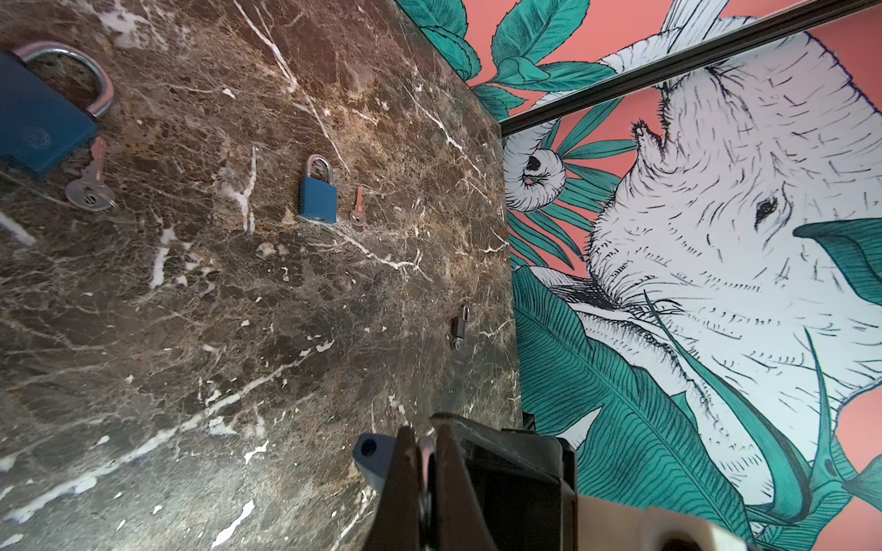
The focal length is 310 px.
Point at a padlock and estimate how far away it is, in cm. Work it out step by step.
Position in the image: (317, 192)
Opposite edges: (300, 188), (336, 189)
Size in pixels = sqrt((336 - 300)^2 + (189 - 188)^2) = 36 px
Real size: about 3.5 cm
Distance from the camera = focal length * real size / size in pixels = 310 * 3.5 / 36 = 30.1 cm
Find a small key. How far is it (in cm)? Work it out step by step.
Position in the image: (356, 215)
Opposite edges: (357, 189), (357, 230)
Size in pixels = 230 - 189 = 41 px
Real size: about 4.5 cm
Distance from the camera = focal length * real size / size in pixels = 310 * 4.5 / 41 = 34.0 cm
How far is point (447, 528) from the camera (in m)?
0.060
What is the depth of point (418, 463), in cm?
7.7
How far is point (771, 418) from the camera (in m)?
0.558
